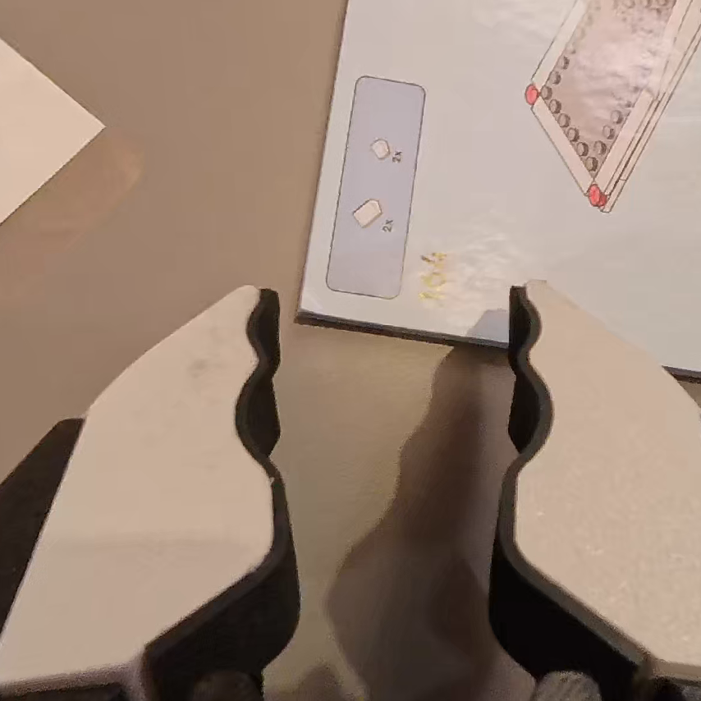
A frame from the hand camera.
Camera distance of the surface at column 445, row 341?
Answer: 15.5 centimetres.
What's the range from the camera to the surface at column 260, row 234?
Answer: 15.7 centimetres.
what depth is the surface at column 305, row 446 at
Answer: 15.0 centimetres.
Give an estimate of the distance between the surface at column 396, row 572 and the surface at column 445, row 341.
Answer: 5.3 centimetres.
